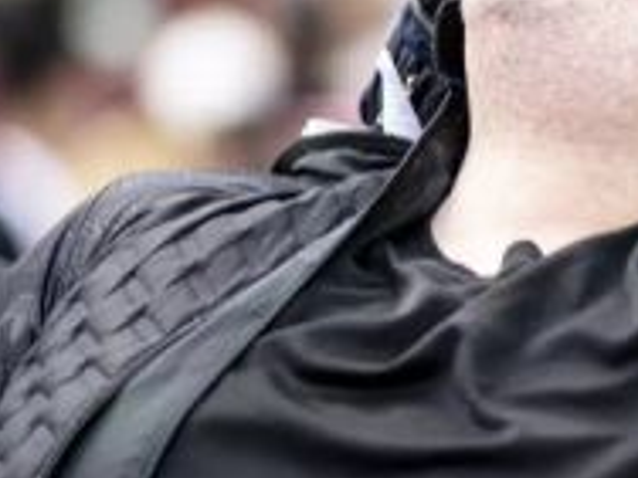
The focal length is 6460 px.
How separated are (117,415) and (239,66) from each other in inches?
477

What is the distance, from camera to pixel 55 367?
5793 mm

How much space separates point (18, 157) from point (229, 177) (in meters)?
10.2

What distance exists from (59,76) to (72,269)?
11220 millimetres

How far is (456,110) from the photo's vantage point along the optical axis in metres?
6.10

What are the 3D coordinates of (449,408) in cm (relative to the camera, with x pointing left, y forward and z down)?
(-11, 546, 14)

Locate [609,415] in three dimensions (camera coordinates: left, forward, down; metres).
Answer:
(-0.24, 5.37, 0.15)

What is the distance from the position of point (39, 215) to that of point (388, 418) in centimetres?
1064

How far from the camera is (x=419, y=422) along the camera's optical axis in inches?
215

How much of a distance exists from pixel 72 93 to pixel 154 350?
11468 mm

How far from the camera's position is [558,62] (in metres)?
5.90

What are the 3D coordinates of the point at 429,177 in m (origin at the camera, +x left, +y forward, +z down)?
(-0.10, 5.98, -0.06)

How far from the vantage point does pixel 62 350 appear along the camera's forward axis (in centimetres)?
583

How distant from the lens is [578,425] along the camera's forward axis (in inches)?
211

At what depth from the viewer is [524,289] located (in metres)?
5.55

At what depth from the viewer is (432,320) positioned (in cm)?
559

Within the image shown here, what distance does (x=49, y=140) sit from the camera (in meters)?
16.3

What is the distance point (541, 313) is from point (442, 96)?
2.74 feet
